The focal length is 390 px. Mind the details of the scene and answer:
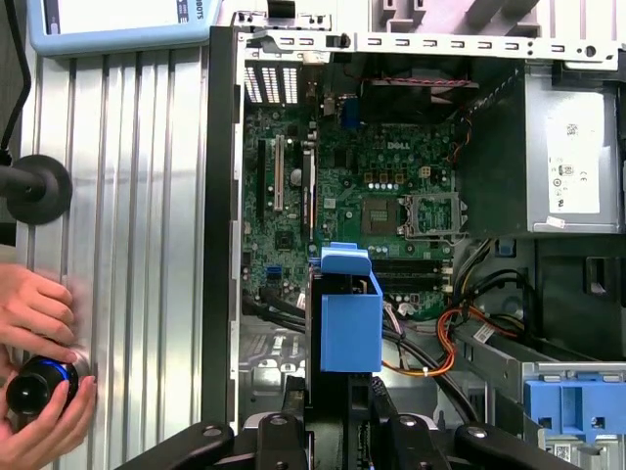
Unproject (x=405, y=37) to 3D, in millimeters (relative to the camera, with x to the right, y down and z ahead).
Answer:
(72, -158, 301)

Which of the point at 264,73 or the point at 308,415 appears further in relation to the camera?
the point at 264,73

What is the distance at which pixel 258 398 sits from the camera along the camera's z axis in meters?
0.454

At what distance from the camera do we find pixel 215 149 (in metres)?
0.294

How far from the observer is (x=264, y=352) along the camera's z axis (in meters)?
0.354

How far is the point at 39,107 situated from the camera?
0.464m

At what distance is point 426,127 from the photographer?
1.500ft

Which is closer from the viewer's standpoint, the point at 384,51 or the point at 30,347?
the point at 384,51

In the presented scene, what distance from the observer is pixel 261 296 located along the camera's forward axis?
16.73 inches

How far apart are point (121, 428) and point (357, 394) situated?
0.442m

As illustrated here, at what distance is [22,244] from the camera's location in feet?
1.497

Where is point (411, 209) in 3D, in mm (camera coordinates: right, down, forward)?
(113, -35, 447)

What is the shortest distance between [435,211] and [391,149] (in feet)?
0.292

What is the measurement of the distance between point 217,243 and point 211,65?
0.137 meters

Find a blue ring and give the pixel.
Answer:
[65,371]

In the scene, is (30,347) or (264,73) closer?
(264,73)

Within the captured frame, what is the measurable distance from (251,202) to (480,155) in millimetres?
253

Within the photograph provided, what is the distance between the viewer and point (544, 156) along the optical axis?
1.039ft
